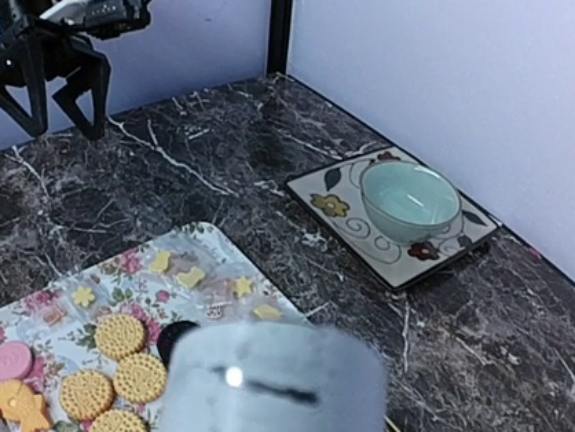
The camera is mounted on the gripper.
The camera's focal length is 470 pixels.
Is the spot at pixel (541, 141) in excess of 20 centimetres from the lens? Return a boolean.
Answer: true
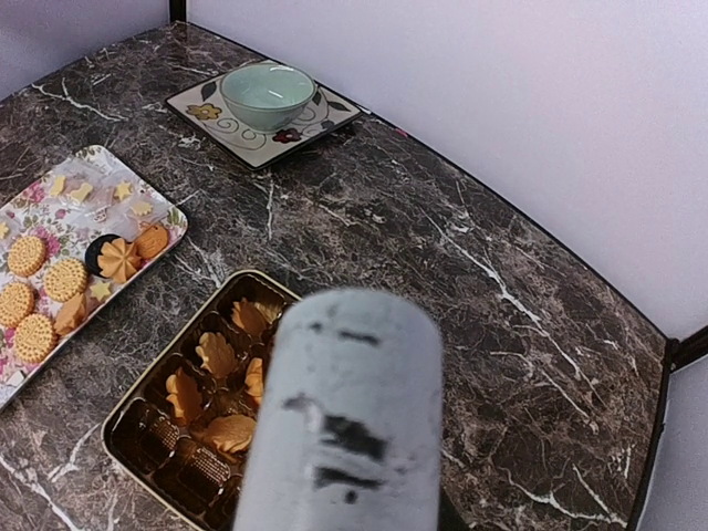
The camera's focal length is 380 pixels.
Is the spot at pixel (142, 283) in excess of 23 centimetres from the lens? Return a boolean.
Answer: true
